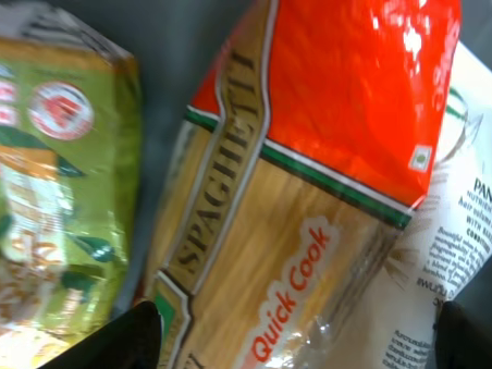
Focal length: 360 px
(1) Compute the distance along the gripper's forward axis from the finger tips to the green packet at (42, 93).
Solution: roughly 0.9in
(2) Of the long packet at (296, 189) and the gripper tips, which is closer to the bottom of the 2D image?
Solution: the gripper tips
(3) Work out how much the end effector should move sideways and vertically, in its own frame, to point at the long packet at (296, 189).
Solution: right 0.1in, up 1.4in
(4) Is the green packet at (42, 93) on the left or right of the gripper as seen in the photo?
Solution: left
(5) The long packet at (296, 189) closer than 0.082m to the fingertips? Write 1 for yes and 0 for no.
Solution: 1
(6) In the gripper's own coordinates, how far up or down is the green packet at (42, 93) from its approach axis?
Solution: up 2.2in
